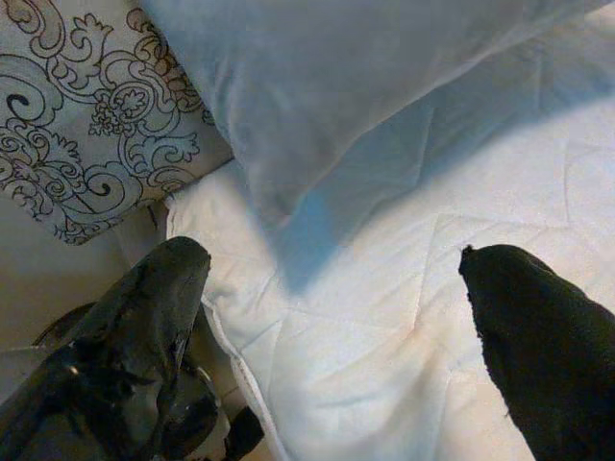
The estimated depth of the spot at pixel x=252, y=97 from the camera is 21 cm.
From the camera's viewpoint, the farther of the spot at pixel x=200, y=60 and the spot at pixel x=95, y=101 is the spot at pixel x=95, y=101.
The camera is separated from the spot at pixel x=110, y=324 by 7 cm.
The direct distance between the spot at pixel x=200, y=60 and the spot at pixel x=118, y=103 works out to 11 cm.
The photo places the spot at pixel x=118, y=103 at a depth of 30 cm.
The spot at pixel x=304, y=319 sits 27 cm from the camera.
